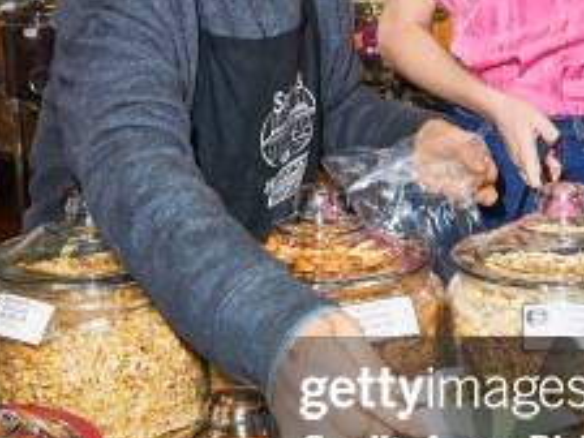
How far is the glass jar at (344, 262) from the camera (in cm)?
135.3
